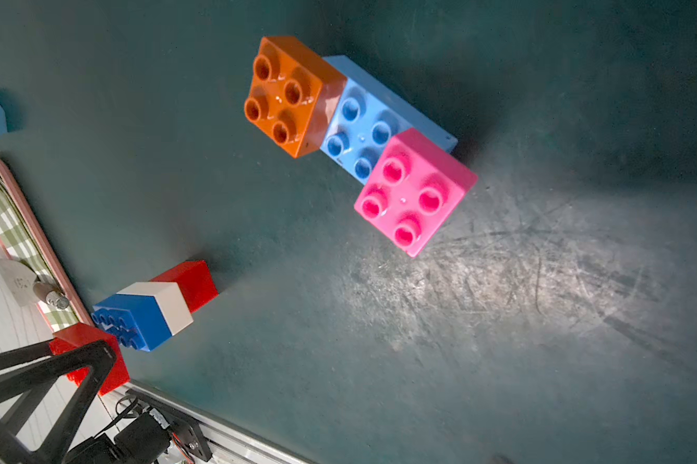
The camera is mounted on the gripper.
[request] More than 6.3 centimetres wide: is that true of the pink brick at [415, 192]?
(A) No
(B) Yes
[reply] (A)
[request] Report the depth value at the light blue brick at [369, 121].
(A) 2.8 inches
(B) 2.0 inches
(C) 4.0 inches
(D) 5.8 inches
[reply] (D)
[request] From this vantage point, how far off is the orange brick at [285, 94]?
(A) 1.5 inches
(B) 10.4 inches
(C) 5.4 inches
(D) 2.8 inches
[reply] (C)
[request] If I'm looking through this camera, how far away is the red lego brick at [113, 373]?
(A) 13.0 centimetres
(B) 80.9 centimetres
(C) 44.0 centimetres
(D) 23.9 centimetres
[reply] (D)
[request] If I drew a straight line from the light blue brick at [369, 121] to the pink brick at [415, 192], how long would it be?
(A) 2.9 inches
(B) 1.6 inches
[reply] (B)
